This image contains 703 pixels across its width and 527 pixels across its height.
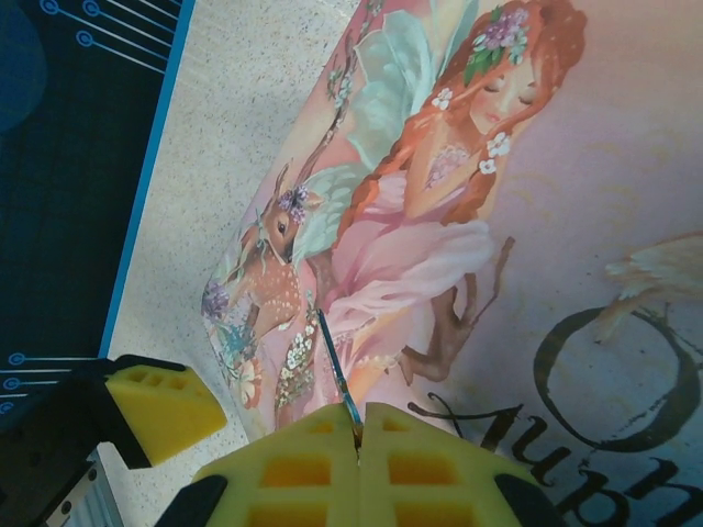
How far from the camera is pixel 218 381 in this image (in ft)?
1.154

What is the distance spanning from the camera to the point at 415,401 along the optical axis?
110mm

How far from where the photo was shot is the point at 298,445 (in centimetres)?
7.3

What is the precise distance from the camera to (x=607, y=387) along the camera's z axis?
79 millimetres

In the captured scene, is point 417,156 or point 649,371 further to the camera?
point 417,156

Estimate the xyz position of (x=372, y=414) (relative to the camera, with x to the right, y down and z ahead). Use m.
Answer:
(0.004, 0.029, 0.085)

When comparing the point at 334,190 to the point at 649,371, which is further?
the point at 334,190

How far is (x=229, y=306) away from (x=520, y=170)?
12.9cm

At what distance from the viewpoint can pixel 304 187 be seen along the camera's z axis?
0.152m

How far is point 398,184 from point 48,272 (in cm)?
62.1

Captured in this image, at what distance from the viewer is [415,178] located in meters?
0.118

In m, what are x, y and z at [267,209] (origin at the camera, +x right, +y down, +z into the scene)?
(-0.033, -0.023, 0.168)

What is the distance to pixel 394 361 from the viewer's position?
0.116 metres

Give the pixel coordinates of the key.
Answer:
[336,367]

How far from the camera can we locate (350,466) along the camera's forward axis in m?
0.066

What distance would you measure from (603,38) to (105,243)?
661mm

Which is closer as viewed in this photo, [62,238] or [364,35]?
[364,35]

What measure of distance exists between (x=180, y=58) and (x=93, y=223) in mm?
254
